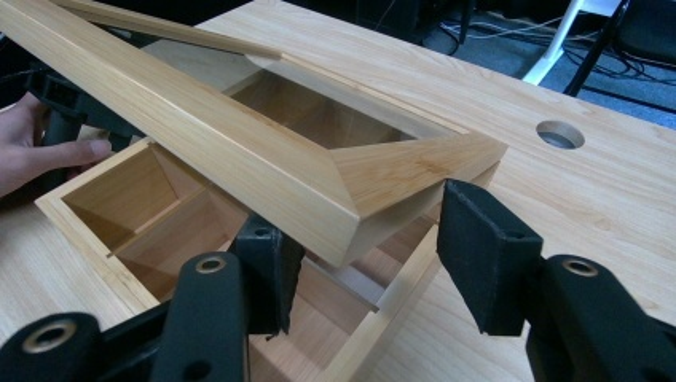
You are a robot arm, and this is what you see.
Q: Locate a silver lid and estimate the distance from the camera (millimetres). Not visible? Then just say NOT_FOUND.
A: NOT_FOUND
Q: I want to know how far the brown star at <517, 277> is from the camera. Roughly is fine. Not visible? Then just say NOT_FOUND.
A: NOT_FOUND
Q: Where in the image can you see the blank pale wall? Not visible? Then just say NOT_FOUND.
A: NOT_FOUND
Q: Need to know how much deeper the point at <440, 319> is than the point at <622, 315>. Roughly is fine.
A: roughly 195 millimetres
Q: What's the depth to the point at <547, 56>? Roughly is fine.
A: roughly 1542 millimetres
